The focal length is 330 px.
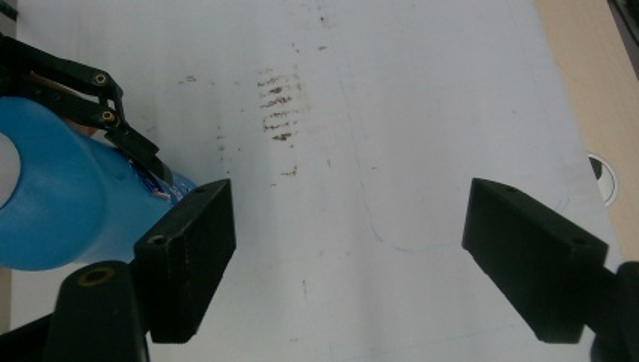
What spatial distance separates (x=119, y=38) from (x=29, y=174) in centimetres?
25.7

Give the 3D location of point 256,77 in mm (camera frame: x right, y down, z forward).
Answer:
(-58, -96, 304)

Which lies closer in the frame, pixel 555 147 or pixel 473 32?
pixel 555 147

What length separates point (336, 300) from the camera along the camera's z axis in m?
0.265

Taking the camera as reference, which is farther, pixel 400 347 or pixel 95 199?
pixel 400 347

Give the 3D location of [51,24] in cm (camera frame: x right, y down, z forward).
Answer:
(-26.0, -15.2, 31.7)

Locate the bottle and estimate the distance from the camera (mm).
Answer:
[68, 199], 123 mm

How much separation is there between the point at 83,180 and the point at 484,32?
34.6cm

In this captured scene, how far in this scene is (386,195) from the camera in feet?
0.927

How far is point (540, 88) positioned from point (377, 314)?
0.255 metres

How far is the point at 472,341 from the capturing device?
259 mm

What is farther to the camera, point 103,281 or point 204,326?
point 204,326

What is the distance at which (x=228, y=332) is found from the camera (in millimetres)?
260

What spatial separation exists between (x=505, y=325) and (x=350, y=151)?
0.621ft

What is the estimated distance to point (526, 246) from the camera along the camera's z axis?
7.5 cm

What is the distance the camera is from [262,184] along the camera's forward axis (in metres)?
0.284

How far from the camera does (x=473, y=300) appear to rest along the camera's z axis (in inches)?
10.43

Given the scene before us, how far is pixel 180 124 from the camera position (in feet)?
0.968
